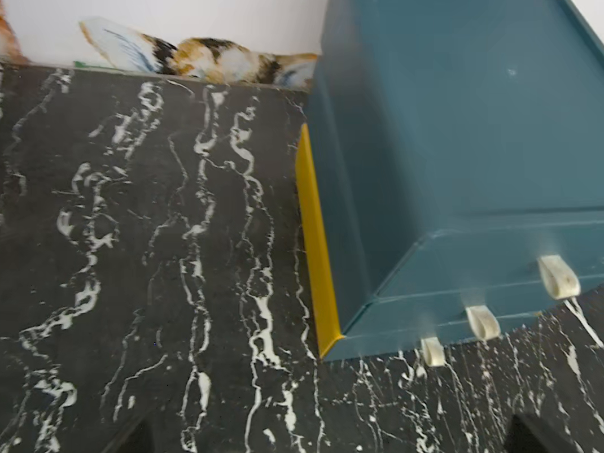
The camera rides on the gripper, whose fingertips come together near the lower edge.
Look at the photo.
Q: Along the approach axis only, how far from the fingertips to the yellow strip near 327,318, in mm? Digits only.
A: 174
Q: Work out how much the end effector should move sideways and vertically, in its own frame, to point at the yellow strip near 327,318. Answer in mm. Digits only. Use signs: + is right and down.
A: -4, 113
